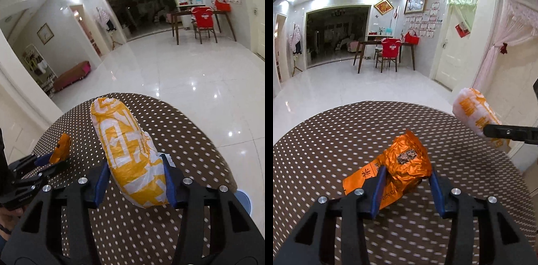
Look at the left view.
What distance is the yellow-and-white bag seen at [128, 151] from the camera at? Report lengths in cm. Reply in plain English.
The distance between the lens and the yellow-and-white bag seen at [128, 151] is 10.5 centimeters.
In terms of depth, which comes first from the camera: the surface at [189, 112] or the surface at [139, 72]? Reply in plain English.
Out of the surface at [189, 112] and the surface at [139, 72], closest to the camera is the surface at [189, 112].
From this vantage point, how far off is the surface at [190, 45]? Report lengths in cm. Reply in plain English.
Along the camera's viewing axis, the surface at [190, 45] is 182.5 centimeters out.
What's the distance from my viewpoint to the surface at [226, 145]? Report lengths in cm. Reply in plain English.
From the lens, the surface at [226, 145] is about 72.8 centimeters away.
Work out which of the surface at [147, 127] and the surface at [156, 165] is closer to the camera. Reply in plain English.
Between the surface at [156, 165] and the surface at [147, 127], the nearer to the camera turns out to be the surface at [156, 165].
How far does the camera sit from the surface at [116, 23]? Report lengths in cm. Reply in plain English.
The surface at [116, 23] is at a depth of 291.1 centimeters.
